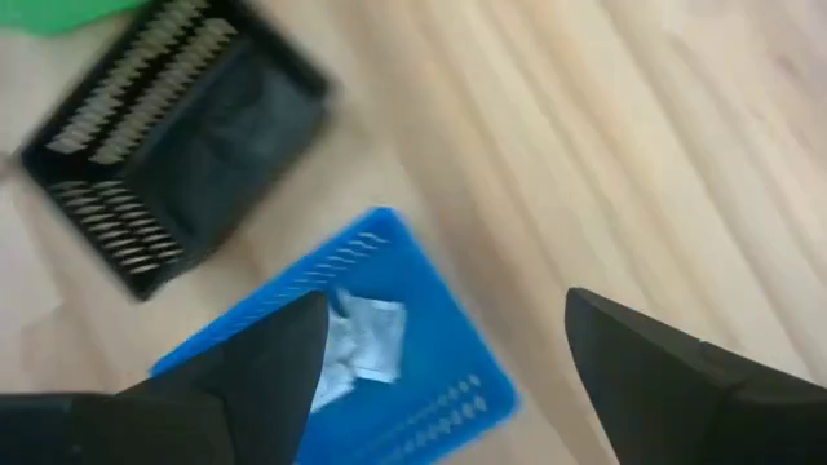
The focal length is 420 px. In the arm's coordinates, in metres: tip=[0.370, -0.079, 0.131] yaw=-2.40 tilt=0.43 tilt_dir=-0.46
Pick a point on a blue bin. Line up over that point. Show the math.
Blue bin: at (403, 421)
Where the gripper would land: (469, 275)
Offset right in the picture ≈ -0.039 m
Offset up in the picture ≈ -0.087 m
Picture right, in the arm's axes = (cos(yaw), sin(yaw)) = (cos(-2.40), sin(-2.40)) = (-0.737, -0.675)
Picture up, in the arm's axes = (-sin(yaw), cos(yaw)) = (0.675, -0.737)
Move = offset right × picture right + offset up × picture up = -0.039 × (-0.737, -0.675) + (-0.087) × (0.675, -0.737) = (-0.030, 0.090) m
Target = tip + move = (0.370, -0.079) + (-0.030, 0.090) = (0.340, 0.011) m
Distance to move = √((-0.030)² + 0.090²) = 0.095 m
Lined up to begin with (within 0.02 m)? 0.095 ≥ 0.02, so no
